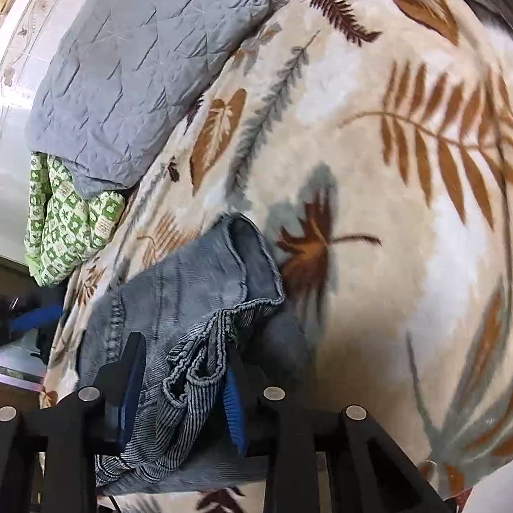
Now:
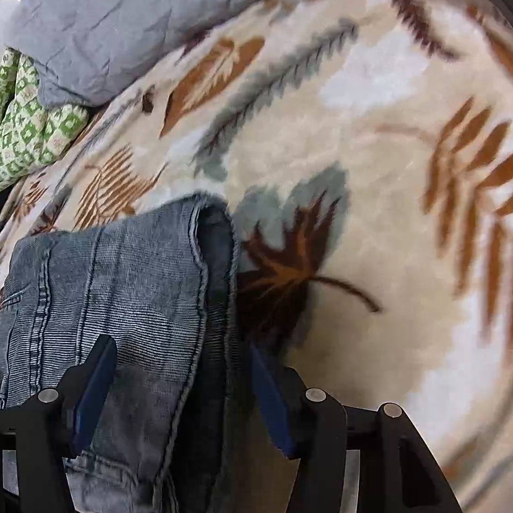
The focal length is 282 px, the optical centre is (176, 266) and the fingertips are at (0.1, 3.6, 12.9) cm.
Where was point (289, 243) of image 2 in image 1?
[307, 229]
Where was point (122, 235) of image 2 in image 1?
[176, 258]
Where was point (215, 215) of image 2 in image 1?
[239, 224]
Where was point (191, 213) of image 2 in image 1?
[222, 231]
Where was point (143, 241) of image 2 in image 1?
[193, 258]
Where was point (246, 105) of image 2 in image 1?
[249, 148]
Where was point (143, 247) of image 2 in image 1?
[193, 262]
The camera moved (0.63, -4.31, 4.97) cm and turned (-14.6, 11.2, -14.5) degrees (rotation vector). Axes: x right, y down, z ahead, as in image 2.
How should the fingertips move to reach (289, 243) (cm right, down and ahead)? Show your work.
Match in image 1: (307, 229)
Lens distortion: large, but it has little effect on this depth
Without the rotation = (307, 229) rotated by (14.6, -11.2, 14.5) degrees = (264, 185)
Disparity in y = 185 - 243 = -58 px
Pixels from centre = 185 - 266 = -81 px
Depth = (focal length * move down - pixels from centre * move ahead) / disparity = (282 * (-4.31) - (-81) * 4.97) / (-58) = (-1215.42 - (-402.57)) / (-58) = -812.85 / (-58) = 14.0 cm
Right of the camera ≈ 6.0 cm
Down from the camera ≈ -1.3 cm
Offset = (right, down, depth) - fingertips = (6.0, -1.3, 14.0) - (0.1, 3.6, 12.9) = (5.9, -4.9, 1.1) cm
Between the fingers? no
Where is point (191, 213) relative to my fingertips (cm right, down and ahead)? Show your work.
Match in image 1: (222, 231)
Lens distortion: small
Without the rotation = (222, 231) rotated by (14.6, -11.2, 14.5) degrees = (185, 162)
Disparity in y = 162 - 213 = -51 px
Pixels from centre = 162 - 266 = -104 px
Depth = (focal length * move down - pixels from centre * move ahead) / disparity = (282 * (-4.31) - (-104) * 4.97) / (-51) = (-1215.42 - (-516.88)) / (-51) = -698.54 / (-51) = 13.7 cm
Right of the camera = (x - centre x) * depth / focal length = (191 - 176) * 13.7 / 282 = 0.7 cm
Down from the camera = (y - centre y) * depth / focal length = (213 - 266) * 13.7 / 282 = -2.6 cm
Offset = (right, down, depth) - fingertips = (0.7, -2.6, 13.7) - (0.1, 3.6, 12.9) = (0.6, -6.2, 0.8) cm
Between the fingers? no
